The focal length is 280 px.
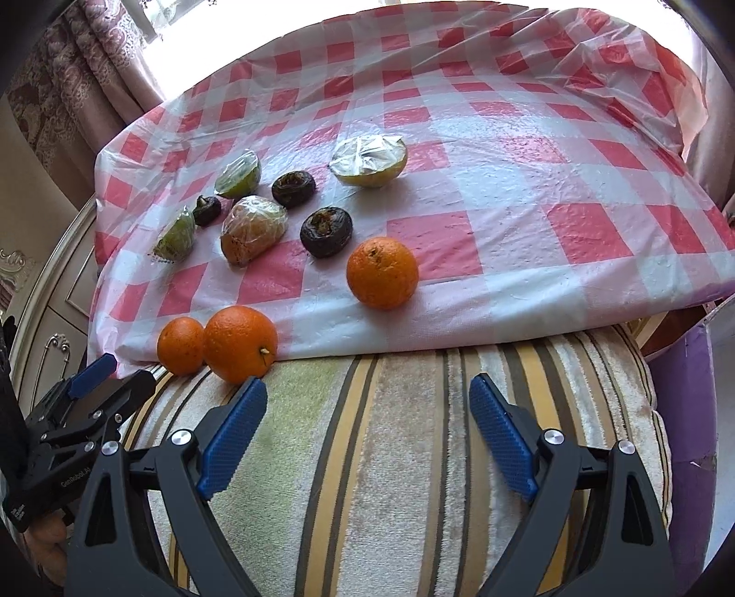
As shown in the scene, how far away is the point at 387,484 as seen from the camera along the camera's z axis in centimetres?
8.6

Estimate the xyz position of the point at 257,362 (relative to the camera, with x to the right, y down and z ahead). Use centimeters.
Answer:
(-5.8, 3.0, 13.7)

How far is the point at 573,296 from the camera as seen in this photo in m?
0.126

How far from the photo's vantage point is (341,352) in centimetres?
15.0

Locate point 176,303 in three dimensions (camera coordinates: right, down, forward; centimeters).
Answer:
(-18.0, -0.1, 21.9)

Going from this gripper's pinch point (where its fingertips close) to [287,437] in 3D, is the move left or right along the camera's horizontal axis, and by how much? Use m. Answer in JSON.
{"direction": "left", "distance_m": 0.036}

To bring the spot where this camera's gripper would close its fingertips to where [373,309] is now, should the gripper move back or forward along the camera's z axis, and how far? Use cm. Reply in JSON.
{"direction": "forward", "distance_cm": 2.7}

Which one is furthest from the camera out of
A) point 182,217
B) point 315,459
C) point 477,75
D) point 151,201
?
point 151,201

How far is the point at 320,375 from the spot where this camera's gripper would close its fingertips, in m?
0.028

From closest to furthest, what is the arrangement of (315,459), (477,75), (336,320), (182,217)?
(315,459) → (336,320) → (182,217) → (477,75)

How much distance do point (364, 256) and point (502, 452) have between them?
0.105 meters

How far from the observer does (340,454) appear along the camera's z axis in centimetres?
9.8

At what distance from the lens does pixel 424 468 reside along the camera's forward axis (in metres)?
0.088

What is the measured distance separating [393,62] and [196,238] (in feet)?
1.531

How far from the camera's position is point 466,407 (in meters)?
0.106

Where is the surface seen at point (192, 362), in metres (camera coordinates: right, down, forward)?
(-0.117, 0.038, 0.157)

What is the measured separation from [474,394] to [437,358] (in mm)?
34

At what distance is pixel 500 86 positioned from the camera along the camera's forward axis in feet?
1.004

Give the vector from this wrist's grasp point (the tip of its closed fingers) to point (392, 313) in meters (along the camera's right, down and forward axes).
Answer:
(0.011, -0.032, 0.022)

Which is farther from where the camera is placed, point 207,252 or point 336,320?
point 207,252

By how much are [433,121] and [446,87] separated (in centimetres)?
15.3

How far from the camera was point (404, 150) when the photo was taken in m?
0.190

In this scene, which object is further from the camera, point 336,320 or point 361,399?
point 336,320

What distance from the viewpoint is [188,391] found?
150 millimetres

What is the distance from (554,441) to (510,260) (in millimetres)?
114

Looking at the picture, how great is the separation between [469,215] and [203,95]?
25.68 inches

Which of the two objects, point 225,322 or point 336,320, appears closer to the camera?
point 225,322
